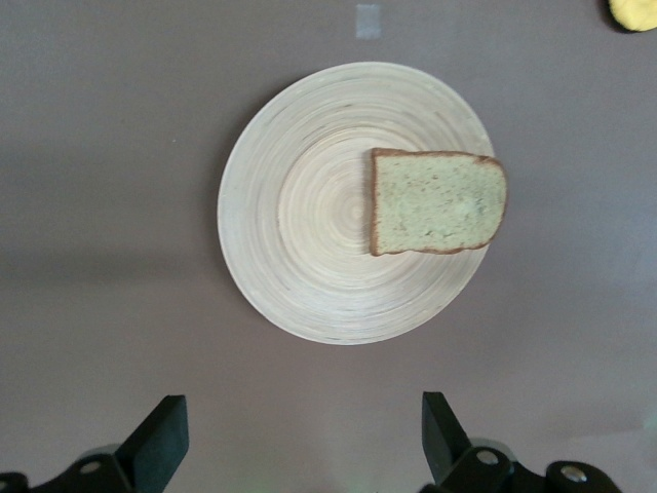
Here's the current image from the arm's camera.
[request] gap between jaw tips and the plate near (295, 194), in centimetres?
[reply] 28.3
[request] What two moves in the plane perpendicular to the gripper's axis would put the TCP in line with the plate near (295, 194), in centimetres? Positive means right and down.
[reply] [-2.9, -9.9]
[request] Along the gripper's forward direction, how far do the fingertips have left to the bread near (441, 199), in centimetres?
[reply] 26.6
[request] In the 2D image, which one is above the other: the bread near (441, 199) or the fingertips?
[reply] the bread near (441, 199)
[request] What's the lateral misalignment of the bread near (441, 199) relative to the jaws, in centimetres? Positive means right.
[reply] 12.6
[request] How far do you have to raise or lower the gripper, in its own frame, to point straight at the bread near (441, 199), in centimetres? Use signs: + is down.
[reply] -9.4
